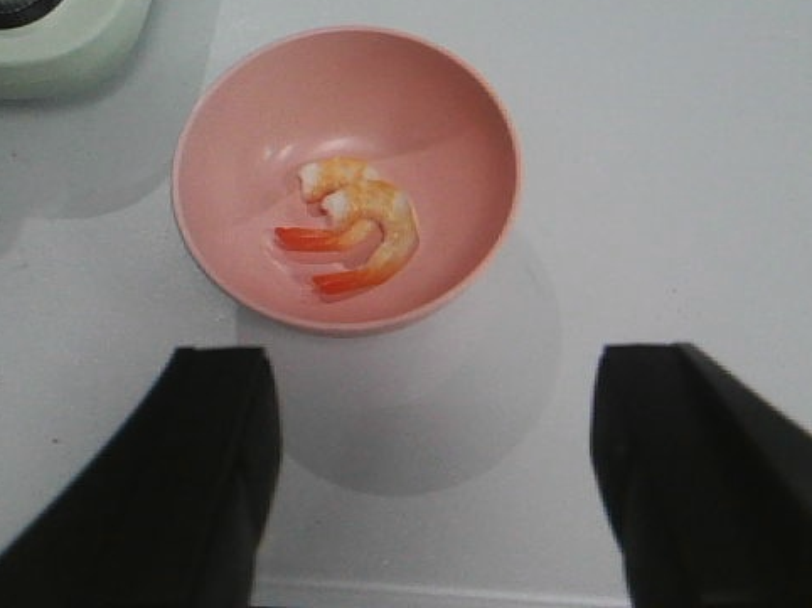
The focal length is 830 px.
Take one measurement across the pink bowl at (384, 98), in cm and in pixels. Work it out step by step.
True size ≈ 13.2 cm
Edge pixels: (191, 116), (500, 240)
Size in pixels = sqrt((500 - 191)^2 + (240 - 116)^2) = 333 px
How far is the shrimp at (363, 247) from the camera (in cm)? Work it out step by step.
True size ≈ 4.4 cm
Edge pixels: (328, 196), (386, 281)
Size in pixels = sqrt((386 - 328)^2 + (281 - 196)^2) = 103 px
Distance from the camera = focal length * true size / size in pixels = 830 * 4.4 / 103 = 35.5 cm
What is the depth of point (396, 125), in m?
0.373
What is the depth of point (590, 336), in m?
0.353
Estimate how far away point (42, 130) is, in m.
0.394
